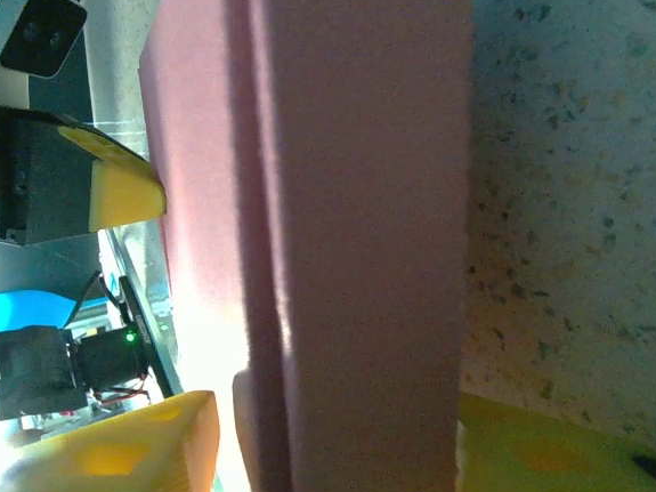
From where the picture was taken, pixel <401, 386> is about 6.1 centimetres away.
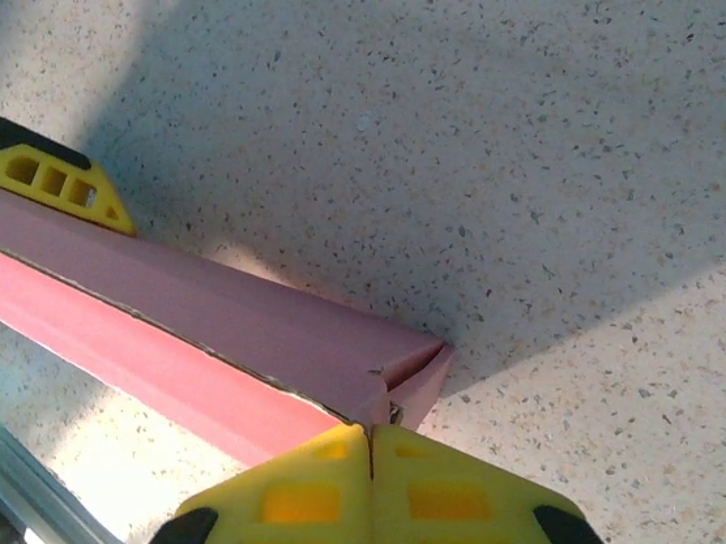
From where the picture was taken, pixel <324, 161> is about 25.6 centimetres away.
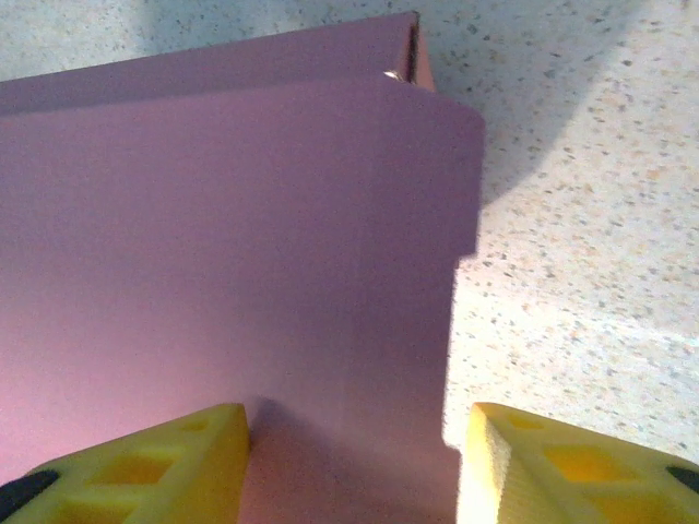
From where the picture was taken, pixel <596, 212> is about 19.0 centimetres away.
